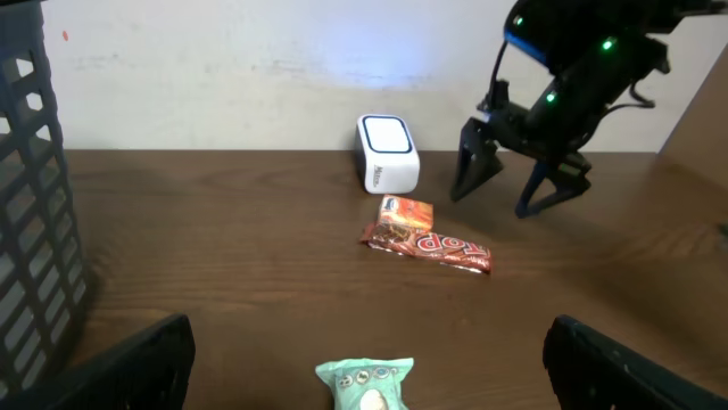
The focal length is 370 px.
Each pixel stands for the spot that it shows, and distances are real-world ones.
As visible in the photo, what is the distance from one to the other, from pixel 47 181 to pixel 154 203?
255 mm

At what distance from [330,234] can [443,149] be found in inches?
14.21

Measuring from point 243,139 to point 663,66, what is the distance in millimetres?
568

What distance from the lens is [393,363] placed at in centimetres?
32.7

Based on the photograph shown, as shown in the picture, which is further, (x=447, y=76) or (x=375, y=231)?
(x=447, y=76)

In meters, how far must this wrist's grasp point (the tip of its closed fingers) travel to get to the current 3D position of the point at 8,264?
0.237

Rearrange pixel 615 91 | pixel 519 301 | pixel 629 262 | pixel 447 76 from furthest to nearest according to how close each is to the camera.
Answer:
1. pixel 447 76
2. pixel 629 262
3. pixel 519 301
4. pixel 615 91

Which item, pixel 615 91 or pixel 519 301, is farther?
pixel 519 301

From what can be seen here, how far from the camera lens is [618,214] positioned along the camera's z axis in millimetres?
651

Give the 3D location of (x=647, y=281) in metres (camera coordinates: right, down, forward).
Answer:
(0.389, 0.106, 0.506)

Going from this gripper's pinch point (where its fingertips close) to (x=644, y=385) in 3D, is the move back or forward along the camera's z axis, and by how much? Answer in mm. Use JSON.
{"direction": "back", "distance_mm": 33}

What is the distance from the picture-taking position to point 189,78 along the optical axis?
56.1 cm

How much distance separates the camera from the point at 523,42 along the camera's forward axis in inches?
13.80

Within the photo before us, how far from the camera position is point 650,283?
504 mm

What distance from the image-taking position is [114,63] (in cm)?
52.6

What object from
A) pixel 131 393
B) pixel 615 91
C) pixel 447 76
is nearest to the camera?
pixel 131 393

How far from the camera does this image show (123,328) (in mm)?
337

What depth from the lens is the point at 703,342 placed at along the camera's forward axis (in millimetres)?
428

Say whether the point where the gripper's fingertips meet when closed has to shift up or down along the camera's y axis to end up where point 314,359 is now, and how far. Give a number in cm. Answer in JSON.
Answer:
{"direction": "down", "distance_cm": 10.9}

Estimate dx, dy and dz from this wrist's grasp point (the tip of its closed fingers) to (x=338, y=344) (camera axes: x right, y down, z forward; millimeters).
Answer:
(-26, 101, 263)

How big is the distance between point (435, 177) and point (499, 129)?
300 millimetres

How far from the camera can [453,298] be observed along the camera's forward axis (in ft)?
1.408

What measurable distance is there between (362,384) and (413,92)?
1.680ft

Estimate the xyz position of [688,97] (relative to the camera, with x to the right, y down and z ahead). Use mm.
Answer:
(765, -257, 868)

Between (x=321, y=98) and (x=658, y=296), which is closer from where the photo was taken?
(x=658, y=296)

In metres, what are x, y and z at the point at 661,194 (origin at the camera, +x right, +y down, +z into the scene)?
(0.601, -0.023, 0.745)

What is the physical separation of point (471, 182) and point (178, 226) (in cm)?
35.7
